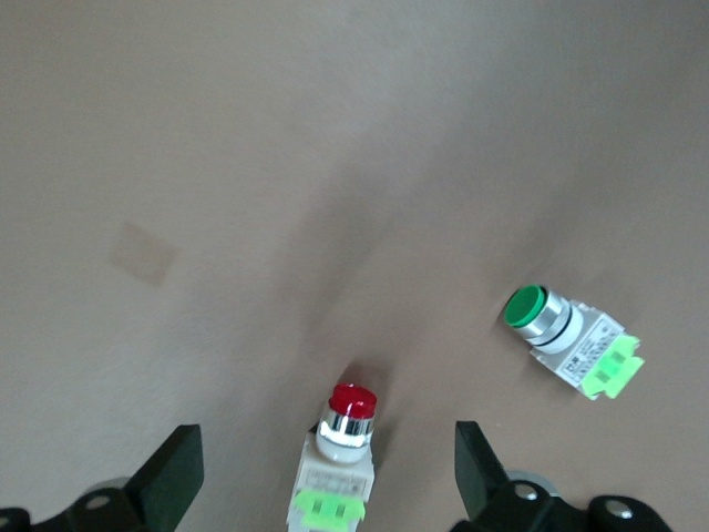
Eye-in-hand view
Reading the photo row by row from the top, which of the red button located at 349,438 or the green push button located at 566,338 would you reach first?
the green push button

In the camera's view, should the gripper head right or left to get from the green push button located at 566,338 to the red button located at 349,438?
left

Scanning the photo from the right edge inward, does the red button located at 349,438 show up later than the green push button located at 566,338?
yes

